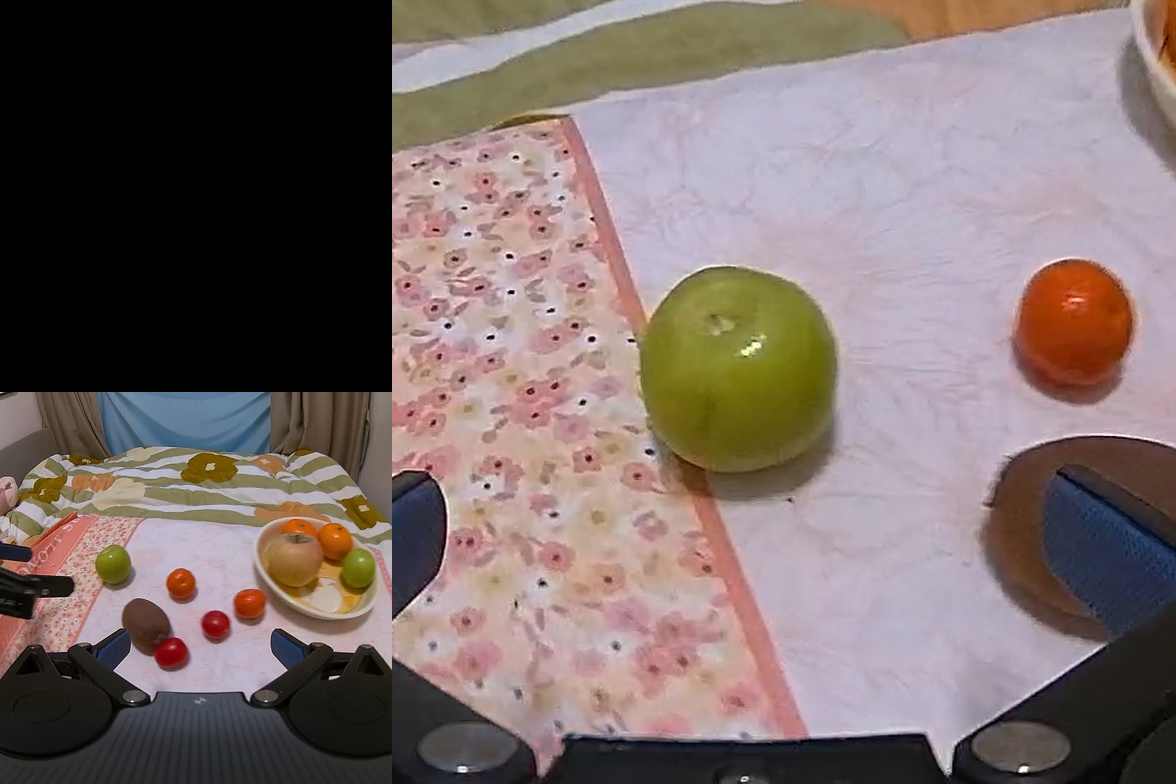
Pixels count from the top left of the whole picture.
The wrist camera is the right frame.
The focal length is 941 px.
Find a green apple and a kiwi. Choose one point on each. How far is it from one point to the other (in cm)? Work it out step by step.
Green apple: pixel (740, 367), depth ≈ 23.1 cm
Kiwi: pixel (1154, 467), depth ≈ 21.8 cm
Offset across the image ≈ 10.8 cm
Depth offset = 23.1 - 21.8 = 1.3 cm
Total distance = √(offset across the image² + depth offset²) = √(10.8² + 1.3²) = 10.9 cm
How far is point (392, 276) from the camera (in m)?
0.30
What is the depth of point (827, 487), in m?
0.25
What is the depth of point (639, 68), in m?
0.68
